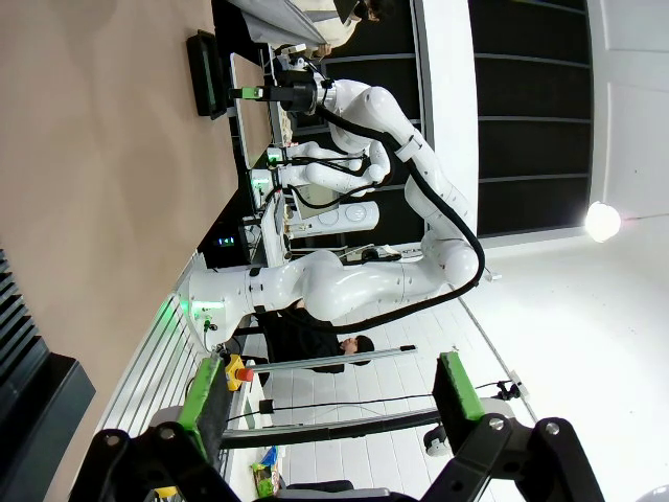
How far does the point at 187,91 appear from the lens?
0.61 metres

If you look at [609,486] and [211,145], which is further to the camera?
[609,486]

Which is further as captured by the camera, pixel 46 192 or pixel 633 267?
pixel 633 267

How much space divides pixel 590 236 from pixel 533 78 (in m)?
2.65

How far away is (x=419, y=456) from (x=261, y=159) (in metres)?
2.38

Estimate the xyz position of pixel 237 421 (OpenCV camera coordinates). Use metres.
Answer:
(-0.287, 0.493, 1.034)

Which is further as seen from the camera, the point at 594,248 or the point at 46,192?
the point at 594,248

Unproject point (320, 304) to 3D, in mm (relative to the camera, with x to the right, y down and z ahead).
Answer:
(-31, 112, 878)

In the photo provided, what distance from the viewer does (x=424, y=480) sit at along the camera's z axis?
7.297ft

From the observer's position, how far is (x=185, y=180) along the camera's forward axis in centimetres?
58.6

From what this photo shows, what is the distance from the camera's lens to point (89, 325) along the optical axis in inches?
11.23

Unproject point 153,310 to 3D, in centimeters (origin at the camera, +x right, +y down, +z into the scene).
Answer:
(-21.9, 6.5, 42.0)

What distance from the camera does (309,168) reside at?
6.481 ft

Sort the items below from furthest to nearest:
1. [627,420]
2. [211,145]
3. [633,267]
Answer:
[633,267]
[627,420]
[211,145]

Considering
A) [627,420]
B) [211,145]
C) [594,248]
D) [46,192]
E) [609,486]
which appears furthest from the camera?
[594,248]

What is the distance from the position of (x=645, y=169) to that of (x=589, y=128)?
1.23 meters

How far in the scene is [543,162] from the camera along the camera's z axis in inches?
190.73

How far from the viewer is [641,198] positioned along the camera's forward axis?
13.003ft

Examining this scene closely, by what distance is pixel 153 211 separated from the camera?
45.2 cm

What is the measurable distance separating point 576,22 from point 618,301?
4006mm

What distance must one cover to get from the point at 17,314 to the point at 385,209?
511.8 centimetres

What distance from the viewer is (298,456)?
258.2 centimetres

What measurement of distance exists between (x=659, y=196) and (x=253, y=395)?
528.3 centimetres
